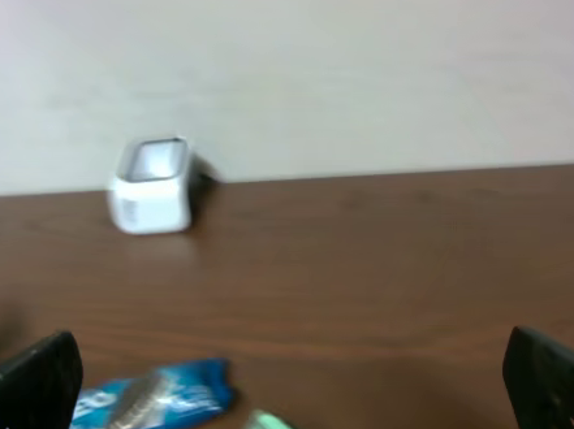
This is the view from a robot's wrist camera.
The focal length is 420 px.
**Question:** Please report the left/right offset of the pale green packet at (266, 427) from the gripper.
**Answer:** Left 1.3 cm

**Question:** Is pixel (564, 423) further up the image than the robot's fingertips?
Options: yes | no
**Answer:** no

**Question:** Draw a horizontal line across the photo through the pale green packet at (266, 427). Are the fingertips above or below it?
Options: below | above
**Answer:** above

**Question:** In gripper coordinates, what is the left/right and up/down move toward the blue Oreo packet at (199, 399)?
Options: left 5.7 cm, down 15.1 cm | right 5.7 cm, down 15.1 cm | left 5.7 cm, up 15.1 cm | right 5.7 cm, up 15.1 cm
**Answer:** left 5.7 cm, down 15.1 cm

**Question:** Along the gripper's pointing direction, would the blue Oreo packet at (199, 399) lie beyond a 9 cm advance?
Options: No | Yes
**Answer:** Yes

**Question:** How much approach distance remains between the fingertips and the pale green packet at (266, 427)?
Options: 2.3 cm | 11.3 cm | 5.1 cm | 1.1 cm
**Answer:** 11.3 cm

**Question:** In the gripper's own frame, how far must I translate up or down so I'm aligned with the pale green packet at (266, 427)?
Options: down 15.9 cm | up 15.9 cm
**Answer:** down 15.9 cm

